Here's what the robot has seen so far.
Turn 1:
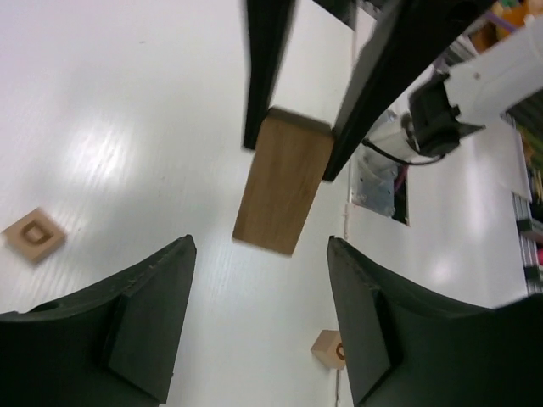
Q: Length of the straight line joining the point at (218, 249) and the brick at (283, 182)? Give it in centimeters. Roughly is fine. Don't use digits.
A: twenty-three centimetres
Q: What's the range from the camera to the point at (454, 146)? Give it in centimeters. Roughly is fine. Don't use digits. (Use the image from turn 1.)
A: forty-one centimetres
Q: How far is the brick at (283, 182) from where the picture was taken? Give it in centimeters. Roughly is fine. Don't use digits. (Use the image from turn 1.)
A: fourteen centimetres
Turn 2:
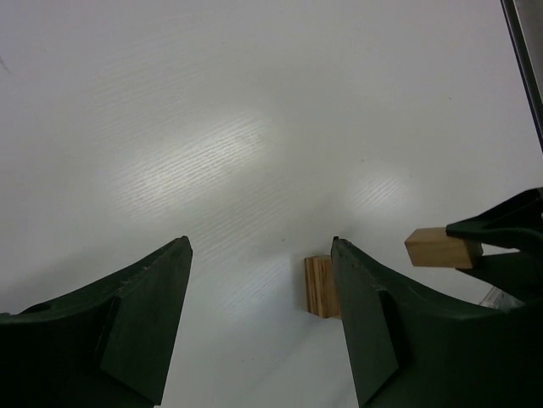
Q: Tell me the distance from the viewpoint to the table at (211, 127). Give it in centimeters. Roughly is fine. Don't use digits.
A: thirty-one centimetres
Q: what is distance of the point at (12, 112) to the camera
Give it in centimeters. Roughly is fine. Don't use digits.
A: twenty-four centimetres
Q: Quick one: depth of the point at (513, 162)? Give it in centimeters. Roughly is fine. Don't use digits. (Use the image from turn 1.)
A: eighty-three centimetres
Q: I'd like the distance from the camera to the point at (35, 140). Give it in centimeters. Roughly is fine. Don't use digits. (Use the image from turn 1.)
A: twenty-nine centimetres
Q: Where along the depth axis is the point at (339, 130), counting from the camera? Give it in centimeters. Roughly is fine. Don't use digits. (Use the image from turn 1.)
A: thirteen centimetres
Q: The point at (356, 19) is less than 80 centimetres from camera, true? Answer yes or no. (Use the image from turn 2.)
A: yes
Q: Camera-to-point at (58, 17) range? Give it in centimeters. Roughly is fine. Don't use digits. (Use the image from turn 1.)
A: thirty-three centimetres
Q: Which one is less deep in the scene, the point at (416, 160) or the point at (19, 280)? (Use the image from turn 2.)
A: the point at (19, 280)
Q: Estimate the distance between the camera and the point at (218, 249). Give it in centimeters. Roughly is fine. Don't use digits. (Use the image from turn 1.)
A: thirty-five centimetres
